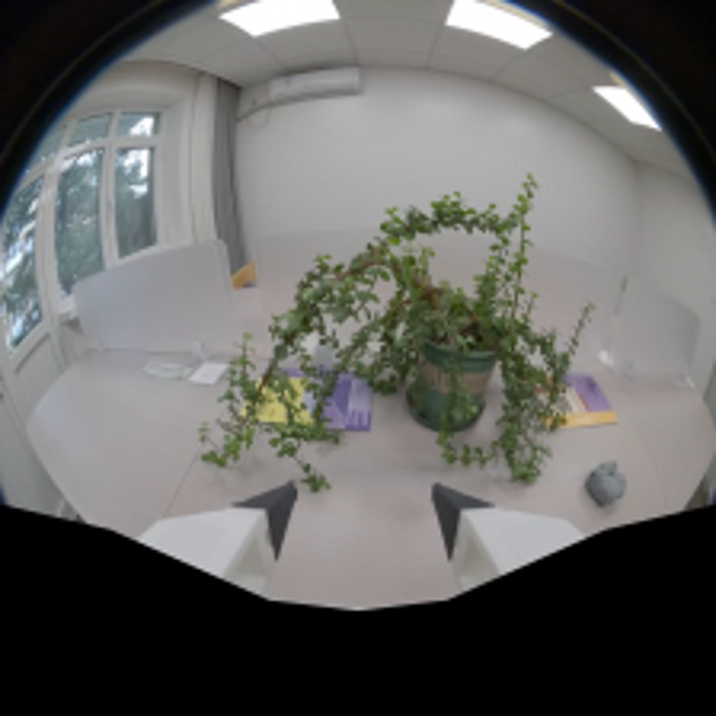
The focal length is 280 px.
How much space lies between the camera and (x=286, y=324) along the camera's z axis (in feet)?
1.242

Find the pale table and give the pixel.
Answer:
(113, 439)

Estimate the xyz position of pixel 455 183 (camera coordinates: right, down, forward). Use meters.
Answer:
(0.708, -1.284, 1.645)

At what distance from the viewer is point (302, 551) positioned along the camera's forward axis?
0.967ft

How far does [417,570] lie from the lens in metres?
0.268

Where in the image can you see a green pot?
(452, 385)

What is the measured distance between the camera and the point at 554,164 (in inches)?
52.04

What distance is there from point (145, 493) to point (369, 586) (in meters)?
0.391

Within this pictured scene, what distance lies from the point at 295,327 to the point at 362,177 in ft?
6.185

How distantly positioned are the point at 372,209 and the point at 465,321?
1.834 meters

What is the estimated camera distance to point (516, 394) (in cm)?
36.2

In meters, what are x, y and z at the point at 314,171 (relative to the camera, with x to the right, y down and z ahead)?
(-0.328, -1.435, 1.746)

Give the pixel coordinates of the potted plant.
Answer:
(420, 327)

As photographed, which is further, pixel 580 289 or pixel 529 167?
pixel 529 167

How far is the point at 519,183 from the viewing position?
1519 mm

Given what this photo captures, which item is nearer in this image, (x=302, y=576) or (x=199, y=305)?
(x=302, y=576)

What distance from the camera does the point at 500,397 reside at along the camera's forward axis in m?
0.545

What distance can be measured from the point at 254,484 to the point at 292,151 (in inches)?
88.56

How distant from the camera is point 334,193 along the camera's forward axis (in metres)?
1.829

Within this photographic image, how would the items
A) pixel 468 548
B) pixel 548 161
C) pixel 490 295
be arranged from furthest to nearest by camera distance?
pixel 548 161 → pixel 490 295 → pixel 468 548
